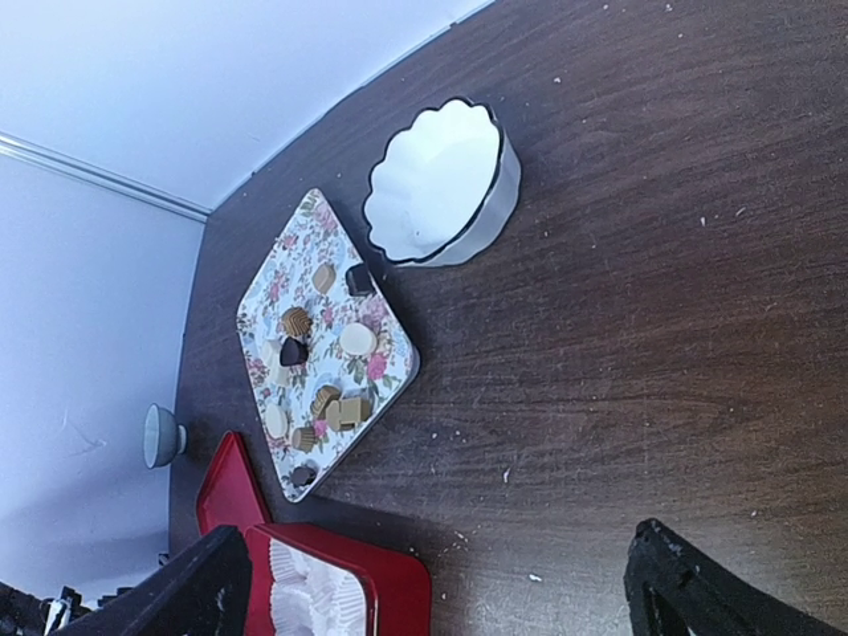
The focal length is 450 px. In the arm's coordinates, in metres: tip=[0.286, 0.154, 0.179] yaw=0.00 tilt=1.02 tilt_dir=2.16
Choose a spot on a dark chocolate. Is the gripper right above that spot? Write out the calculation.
Dark chocolate: at (358, 277)
Going straight down, the gripper lands at: (647, 499)
Gap right in the picture ≈ -0.205 m
Gap up in the picture ≈ 0.188 m
Picture right, in the arm's axes = (cos(yaw), sin(yaw)) = (cos(0.00), sin(0.00)) = (1.000, 0.000)
Picture up, in the arm's axes = (-sin(yaw), cos(yaw)) = (0.000, 1.000)
Move = gap right · picture right + gap up · picture up = -0.205 · (1.000, 0.000) + 0.188 · (0.000, 1.000) = (-0.205, 0.188) m
Target = tip + move = (0.286, 0.154) + (-0.205, 0.188) = (0.081, 0.342) m
Distance to move = √((-0.205)² + 0.188²) = 0.278 m
Lined up (within 0.02 m)? 0.278 ≥ 0.02, so no
